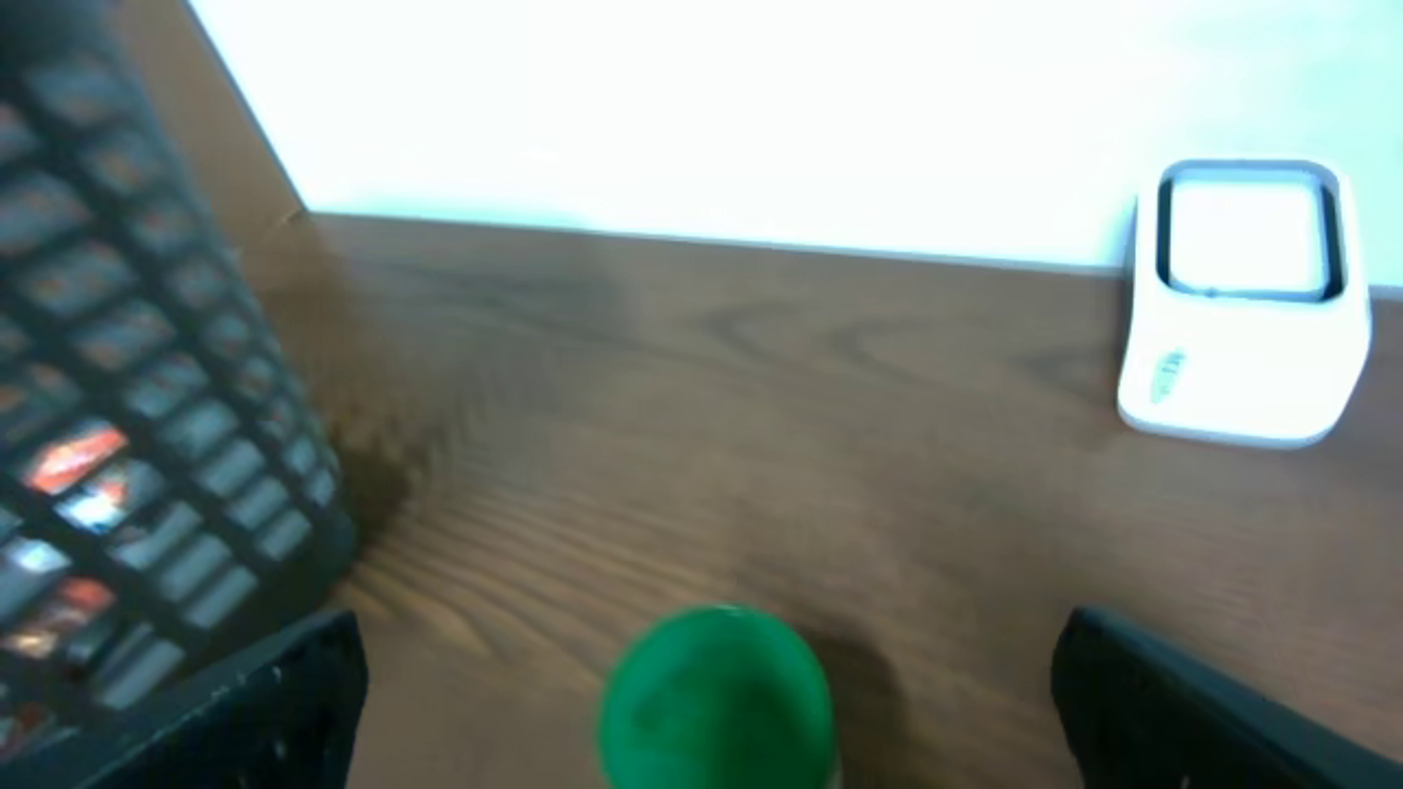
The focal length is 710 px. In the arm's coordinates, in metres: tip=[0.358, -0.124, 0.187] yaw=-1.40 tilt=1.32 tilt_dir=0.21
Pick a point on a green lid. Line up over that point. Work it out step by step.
Green lid: at (717, 711)
Going straight down, the gripper lands: below the picture
Error right in the picture ≈ -0.008 m
Error up in the picture ≈ 0.040 m
Picture right, in the arm's axes = (cos(yaw), sin(yaw)) = (cos(-1.40), sin(-1.40)) = (0.170, -0.985)
Picture up, in the arm's axes = (-sin(yaw), cos(yaw)) = (0.985, 0.170)
Move = error right * picture right + error up * picture up = -0.008 * (0.170, -0.985) + 0.040 * (0.985, 0.170) = (0.038, 0.015) m
Goal = tip + move = (0.358, -0.124) + (0.038, 0.015) = (0.396, -0.109) m
Distance to move = sqrt(0.038^2 + 0.015^2) = 0.041 m
Lined up before the move (within 0.02 m)? 0.041 >= 0.02, so no
